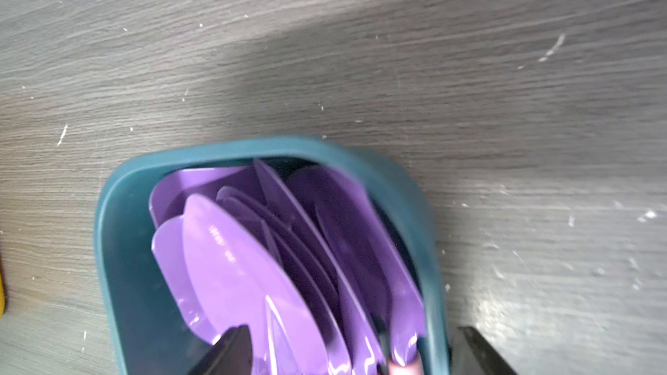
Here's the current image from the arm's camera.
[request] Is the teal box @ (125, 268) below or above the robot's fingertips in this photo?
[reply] above
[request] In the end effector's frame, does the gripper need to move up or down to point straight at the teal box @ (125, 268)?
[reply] down
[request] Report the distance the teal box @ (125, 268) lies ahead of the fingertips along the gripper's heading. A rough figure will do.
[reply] about 5 cm
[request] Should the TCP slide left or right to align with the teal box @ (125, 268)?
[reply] left
